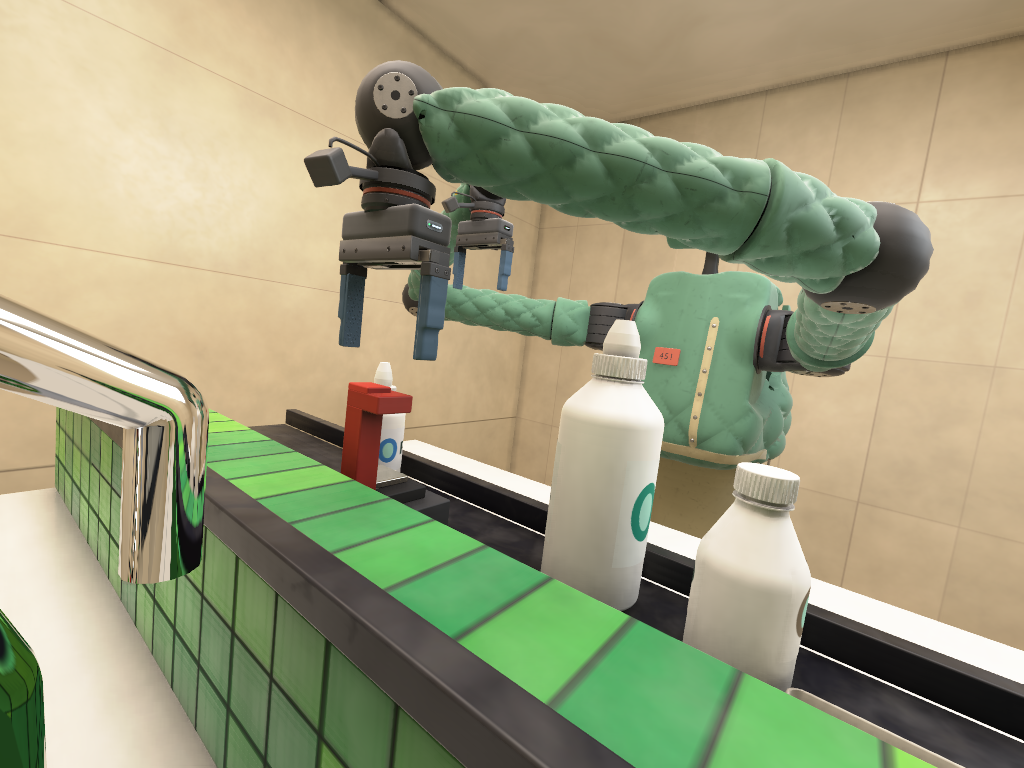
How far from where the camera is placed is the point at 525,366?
286.2 centimetres

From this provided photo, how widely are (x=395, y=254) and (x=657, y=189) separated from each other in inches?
9.41

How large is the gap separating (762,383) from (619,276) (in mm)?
1493

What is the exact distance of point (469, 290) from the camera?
1.253 m

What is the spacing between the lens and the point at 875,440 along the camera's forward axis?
1802mm

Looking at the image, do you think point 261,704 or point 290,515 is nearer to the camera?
point 261,704

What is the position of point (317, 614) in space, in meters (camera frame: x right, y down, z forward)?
(-0.083, 0.098, 0.190)

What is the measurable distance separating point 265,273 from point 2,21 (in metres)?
0.776

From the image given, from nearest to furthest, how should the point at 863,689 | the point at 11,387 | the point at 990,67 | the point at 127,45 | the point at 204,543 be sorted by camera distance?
the point at 11,387 → the point at 204,543 → the point at 863,689 → the point at 127,45 → the point at 990,67

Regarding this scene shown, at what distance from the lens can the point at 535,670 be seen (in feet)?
0.603

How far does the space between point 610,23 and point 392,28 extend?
0.875m

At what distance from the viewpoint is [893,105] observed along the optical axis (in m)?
1.763

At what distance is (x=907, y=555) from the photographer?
5.724 ft

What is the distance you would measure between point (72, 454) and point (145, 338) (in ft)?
3.199

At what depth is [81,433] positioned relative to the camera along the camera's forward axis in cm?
53.8

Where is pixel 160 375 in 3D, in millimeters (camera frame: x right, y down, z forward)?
(-136, -3, 173)

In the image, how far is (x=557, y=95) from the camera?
2277mm

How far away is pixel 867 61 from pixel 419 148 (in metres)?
2.292

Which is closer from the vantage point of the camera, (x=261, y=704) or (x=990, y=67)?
(x=261, y=704)

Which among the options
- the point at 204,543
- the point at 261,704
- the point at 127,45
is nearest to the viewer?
the point at 261,704

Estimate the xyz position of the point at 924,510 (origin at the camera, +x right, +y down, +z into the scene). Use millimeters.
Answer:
(1580, 485, 1714)

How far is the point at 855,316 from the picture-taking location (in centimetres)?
52.7

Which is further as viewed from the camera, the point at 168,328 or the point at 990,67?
the point at 990,67
